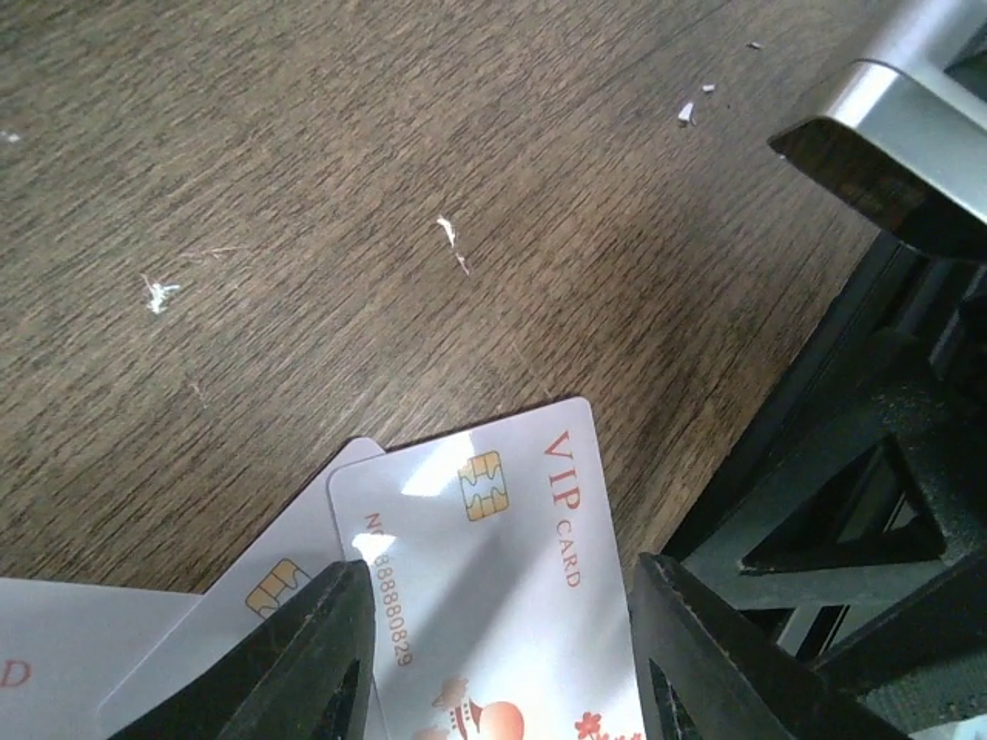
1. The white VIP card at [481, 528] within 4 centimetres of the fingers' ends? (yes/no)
Yes
